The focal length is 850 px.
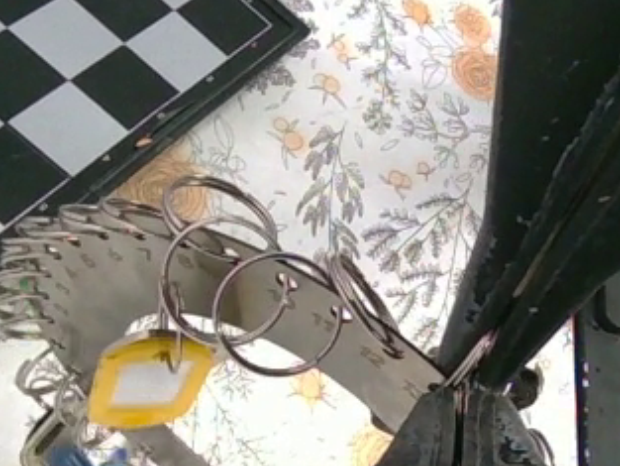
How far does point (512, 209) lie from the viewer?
118mm

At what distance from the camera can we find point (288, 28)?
48.5 cm

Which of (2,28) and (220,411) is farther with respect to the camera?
(2,28)

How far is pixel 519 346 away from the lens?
136 millimetres

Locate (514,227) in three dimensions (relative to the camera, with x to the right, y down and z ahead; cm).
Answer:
(2.9, -0.1, 12.0)

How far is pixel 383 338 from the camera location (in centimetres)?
16.1

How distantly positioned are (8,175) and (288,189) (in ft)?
0.432

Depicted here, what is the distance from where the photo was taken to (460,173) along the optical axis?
1.645ft

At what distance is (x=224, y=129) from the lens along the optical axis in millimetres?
467

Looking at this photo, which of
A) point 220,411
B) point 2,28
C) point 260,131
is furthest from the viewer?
point 260,131

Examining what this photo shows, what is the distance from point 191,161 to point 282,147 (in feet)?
0.163

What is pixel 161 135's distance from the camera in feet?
1.411

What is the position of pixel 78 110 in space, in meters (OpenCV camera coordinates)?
(-0.102, -0.055, 0.424)

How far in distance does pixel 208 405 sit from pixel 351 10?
0.262 meters

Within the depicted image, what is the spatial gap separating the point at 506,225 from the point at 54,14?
0.368 m

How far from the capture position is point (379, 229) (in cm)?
46.6

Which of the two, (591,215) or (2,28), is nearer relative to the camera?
(591,215)

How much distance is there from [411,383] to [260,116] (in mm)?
334

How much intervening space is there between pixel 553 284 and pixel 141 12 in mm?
374

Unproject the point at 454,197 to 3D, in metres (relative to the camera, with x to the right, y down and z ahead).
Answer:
(0.085, -0.021, 0.492)

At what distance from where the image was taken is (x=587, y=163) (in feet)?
0.352

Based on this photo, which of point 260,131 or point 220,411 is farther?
point 260,131

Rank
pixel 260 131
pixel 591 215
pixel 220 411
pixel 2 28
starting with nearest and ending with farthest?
pixel 591 215 < pixel 220 411 < pixel 2 28 < pixel 260 131
